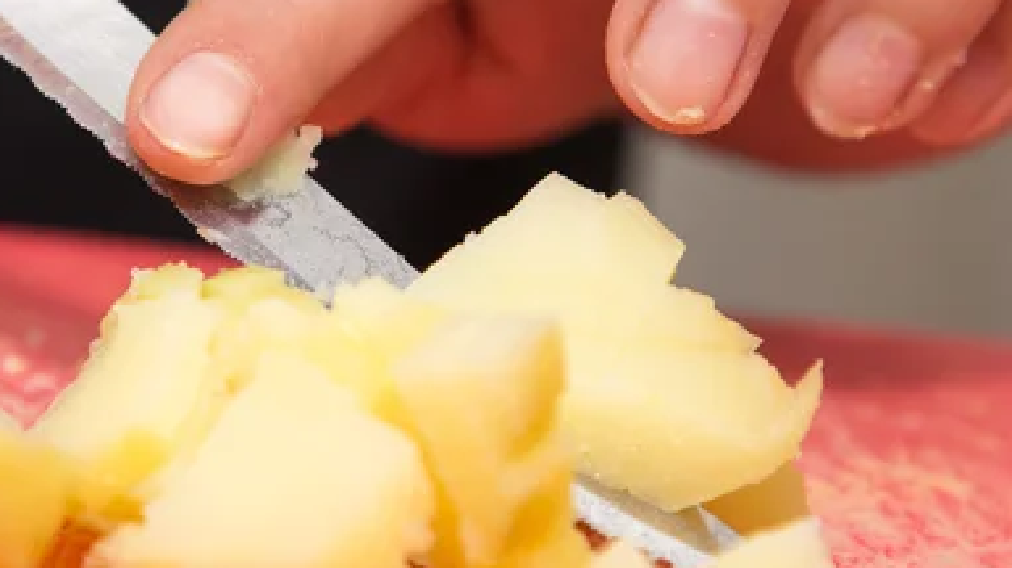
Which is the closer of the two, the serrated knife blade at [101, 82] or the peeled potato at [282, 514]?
The peeled potato

